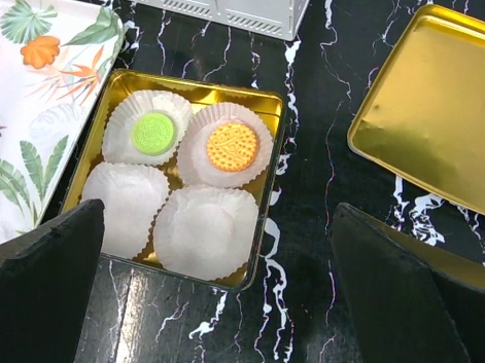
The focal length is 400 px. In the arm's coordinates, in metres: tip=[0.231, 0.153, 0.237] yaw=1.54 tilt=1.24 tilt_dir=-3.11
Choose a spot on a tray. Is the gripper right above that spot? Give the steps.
Tray: pixel (450, 115)
Going straight down, the gripper lands at: (263, 270)
Offset right in the image ≈ 0.180 m
Offset up in the image ≈ 0.135 m
Image right, in the arm's axes = (cos(yaw), sin(yaw)) = (cos(1.54), sin(1.54)) = (0.031, 1.000)
Image up, in the arm's axes = (-sin(yaw), cos(yaw)) = (-1.000, 0.031)
Move = offset right * image right + offset up * image up = 0.180 * (0.031, 1.000) + 0.135 * (-1.000, 0.031) = (-0.129, 0.184) m
Target = tip + move = (0.231, 0.153) + (-0.129, 0.184) = (0.102, 0.337) m
Distance to move = sqrt((-0.129)^2 + 0.184^2) = 0.225 m
Lined up (within 0.02 m)? 0.225 >= 0.02, so no
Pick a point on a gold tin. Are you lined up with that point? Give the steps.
Gold tin: pixel (125, 81)
Going straight down, the gripper lands at: (263, 270)
Offset right in the image ≈ -0.123 m
Offset up in the image ≈ 0.178 m
Image right, in the arm's axes = (cos(yaw), sin(yaw)) = (cos(1.54), sin(1.54)) = (0.031, 1.000)
Image up, in the arm's axes = (-sin(yaw), cos(yaw)) = (-1.000, 0.031)
Move = offset right * image right + offset up * image up = -0.123 * (0.031, 1.000) + 0.178 * (-1.000, 0.031) = (-0.182, -0.117) m
Target = tip + move = (0.231, 0.153) + (-0.182, -0.117) = (0.049, 0.036) m
Distance to move = sqrt((-0.182)^2 + (-0.117)^2) = 0.216 m
Lined up (within 0.02 m)? 0.216 >= 0.02, so no
